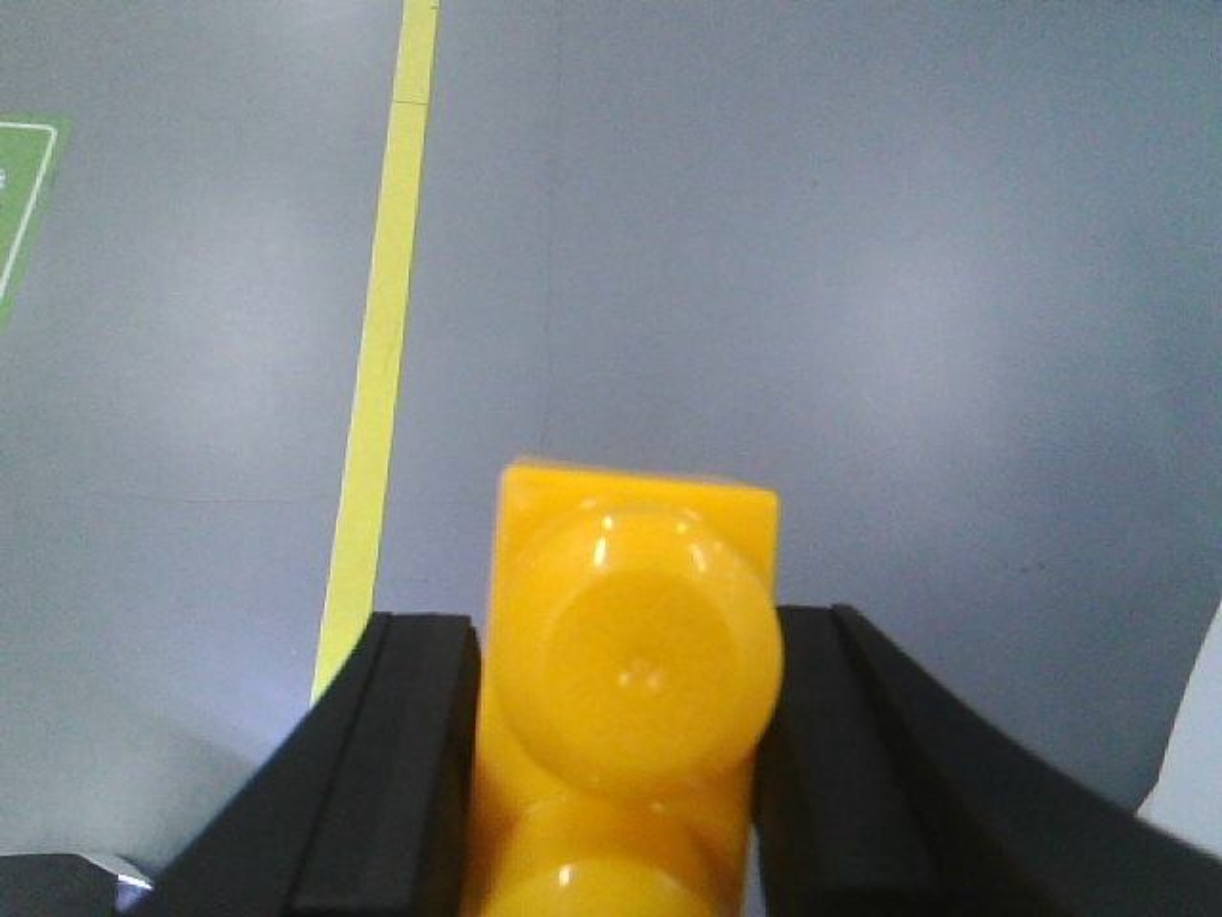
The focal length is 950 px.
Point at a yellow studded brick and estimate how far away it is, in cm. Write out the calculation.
Position in the image: (634, 652)
Endpoints: (482, 687), (771, 714)
Span in pixels = √((771 − 482)² + (714 − 687)²) = 290 px
Real span ≈ 3.3 cm
Depth = focal length × real span / span in pixels = 950 × 3.3 / 290 = 10.8 cm
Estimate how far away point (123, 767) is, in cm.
101.3
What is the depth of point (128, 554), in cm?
112.8
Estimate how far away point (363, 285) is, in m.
1.31
